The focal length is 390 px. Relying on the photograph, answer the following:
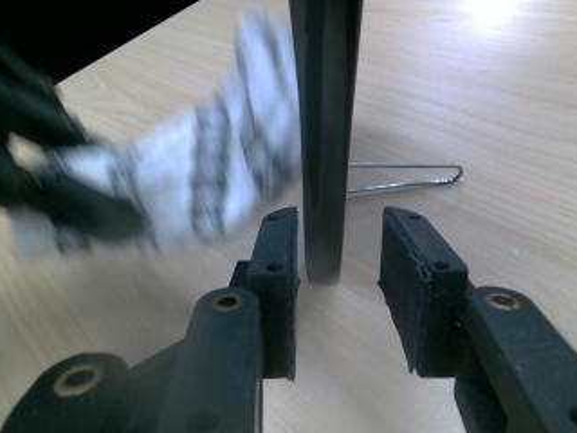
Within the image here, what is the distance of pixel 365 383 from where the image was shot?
16.8cm

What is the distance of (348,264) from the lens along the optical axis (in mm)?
209

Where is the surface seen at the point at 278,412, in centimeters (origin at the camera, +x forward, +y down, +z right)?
(16.9, 8.5, -0.4)

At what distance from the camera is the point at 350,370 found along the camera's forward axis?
17.3 cm

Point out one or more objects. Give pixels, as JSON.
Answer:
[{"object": "bent metal wire", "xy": [402, 184]}]

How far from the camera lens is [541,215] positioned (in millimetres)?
200

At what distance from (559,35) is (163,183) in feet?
1.067

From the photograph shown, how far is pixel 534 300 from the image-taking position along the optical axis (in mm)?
173

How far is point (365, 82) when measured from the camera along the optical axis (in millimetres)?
318

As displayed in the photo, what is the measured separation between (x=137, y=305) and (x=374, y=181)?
6.23 inches

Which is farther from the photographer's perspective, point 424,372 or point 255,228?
point 255,228

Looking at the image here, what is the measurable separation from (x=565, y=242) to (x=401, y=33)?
251 millimetres

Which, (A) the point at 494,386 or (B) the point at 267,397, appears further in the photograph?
(B) the point at 267,397

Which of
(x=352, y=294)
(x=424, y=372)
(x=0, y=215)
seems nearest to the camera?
(x=424, y=372)

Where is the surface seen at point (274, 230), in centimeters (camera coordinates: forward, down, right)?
(9.0, 0.3, -0.3)

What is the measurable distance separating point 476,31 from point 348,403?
0.320 metres

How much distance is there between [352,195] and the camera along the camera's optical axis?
0.241m

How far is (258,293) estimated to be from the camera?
0.237 feet
